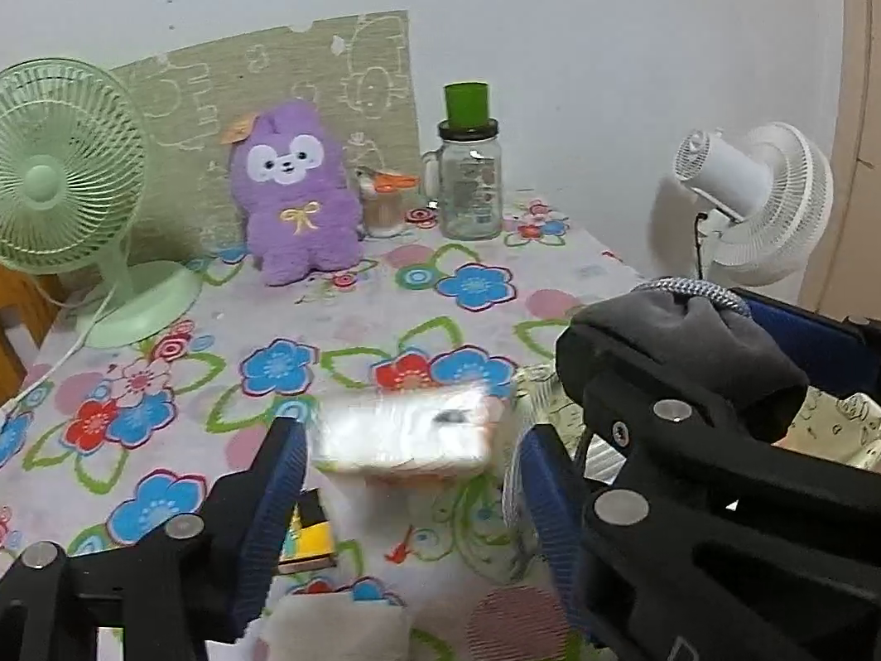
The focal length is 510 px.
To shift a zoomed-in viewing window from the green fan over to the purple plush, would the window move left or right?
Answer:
Right
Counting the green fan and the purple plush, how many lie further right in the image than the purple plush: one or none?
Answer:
None
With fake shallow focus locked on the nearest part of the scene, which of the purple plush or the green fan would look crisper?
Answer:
The green fan
